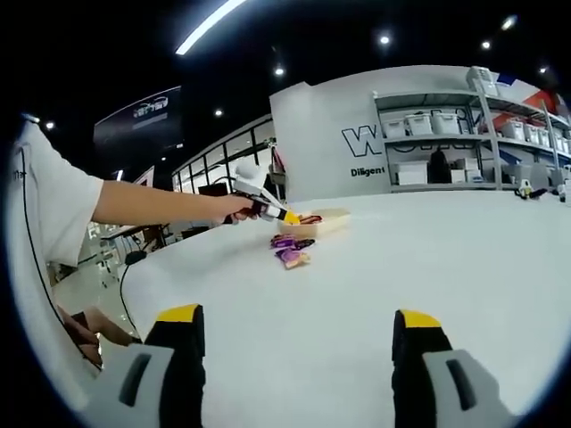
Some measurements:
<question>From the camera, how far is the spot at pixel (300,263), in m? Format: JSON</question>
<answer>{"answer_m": 0.306}</answer>
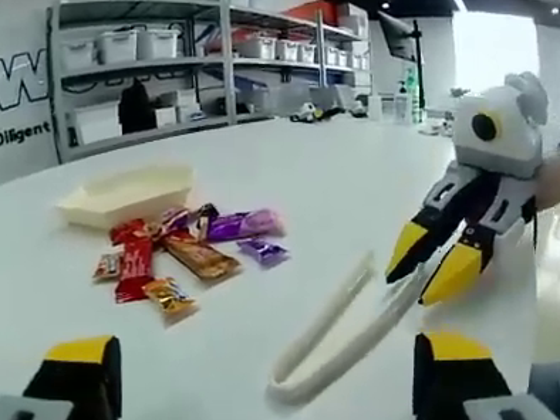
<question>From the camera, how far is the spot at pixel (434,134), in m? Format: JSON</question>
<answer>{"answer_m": 0.920}</answer>
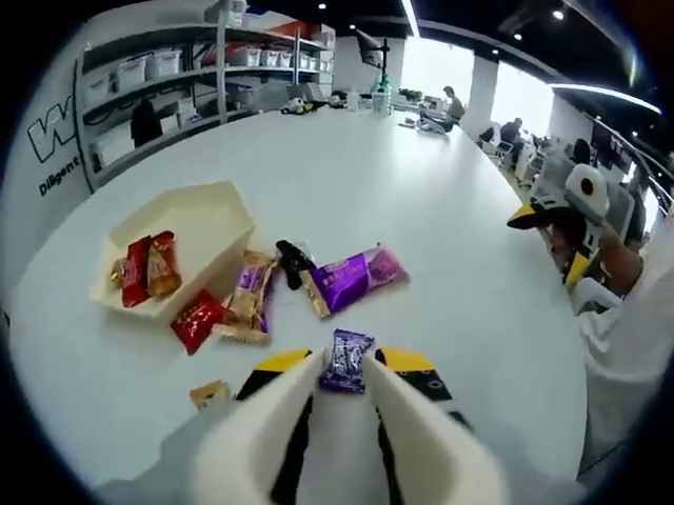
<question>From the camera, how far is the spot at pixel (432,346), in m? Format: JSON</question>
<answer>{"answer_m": 0.139}</answer>
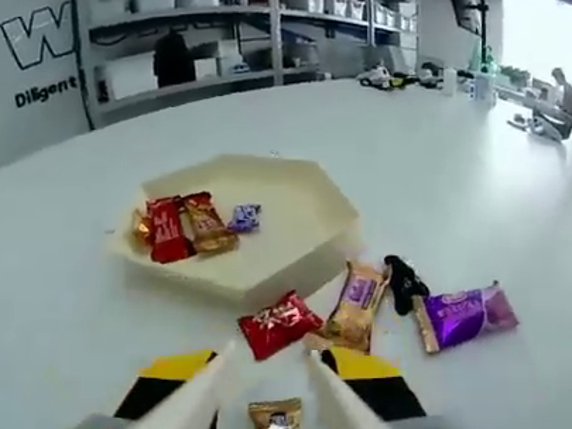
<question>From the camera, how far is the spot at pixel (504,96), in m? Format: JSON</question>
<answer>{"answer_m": 2.307}</answer>
